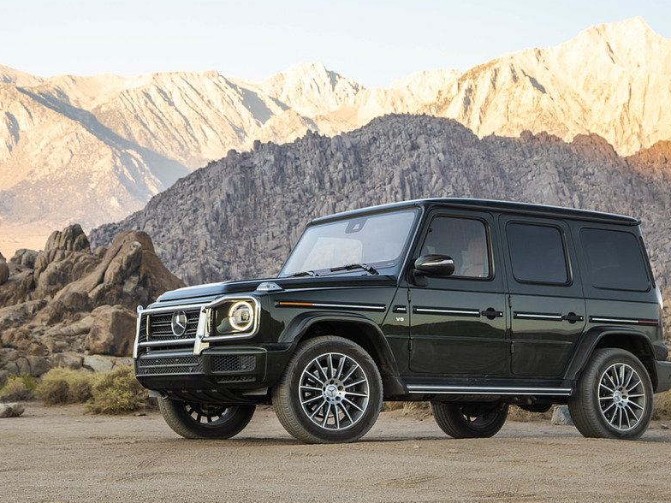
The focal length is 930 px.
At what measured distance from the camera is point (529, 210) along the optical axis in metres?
10.4

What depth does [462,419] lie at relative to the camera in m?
11.4

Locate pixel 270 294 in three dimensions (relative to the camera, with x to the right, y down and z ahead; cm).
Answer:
(-61, 40, 869)

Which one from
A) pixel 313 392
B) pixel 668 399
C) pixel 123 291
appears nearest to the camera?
pixel 313 392

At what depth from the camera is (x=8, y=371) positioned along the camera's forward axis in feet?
102

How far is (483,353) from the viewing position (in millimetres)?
9540

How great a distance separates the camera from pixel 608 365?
10494mm

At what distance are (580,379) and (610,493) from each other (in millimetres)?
4099

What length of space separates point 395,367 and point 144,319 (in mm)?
2752

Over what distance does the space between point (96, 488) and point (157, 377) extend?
9.68ft

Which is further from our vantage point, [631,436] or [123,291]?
[123,291]

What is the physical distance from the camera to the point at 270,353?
8.51m

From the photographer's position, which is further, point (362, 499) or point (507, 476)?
point (507, 476)

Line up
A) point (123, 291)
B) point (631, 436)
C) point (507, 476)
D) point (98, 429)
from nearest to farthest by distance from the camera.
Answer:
point (507, 476), point (631, 436), point (98, 429), point (123, 291)

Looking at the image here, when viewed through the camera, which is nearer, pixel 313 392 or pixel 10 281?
pixel 313 392

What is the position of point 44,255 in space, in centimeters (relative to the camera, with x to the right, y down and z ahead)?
(-1785, 24, 5710)

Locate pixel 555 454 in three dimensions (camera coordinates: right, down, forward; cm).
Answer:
(198, 183, 847)

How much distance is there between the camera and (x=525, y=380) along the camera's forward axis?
9.82 m

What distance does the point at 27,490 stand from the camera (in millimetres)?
6224

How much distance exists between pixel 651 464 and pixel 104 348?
3364 centimetres

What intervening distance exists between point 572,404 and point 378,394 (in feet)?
8.63

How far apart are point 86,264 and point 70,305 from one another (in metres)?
6.46

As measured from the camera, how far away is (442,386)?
9234mm
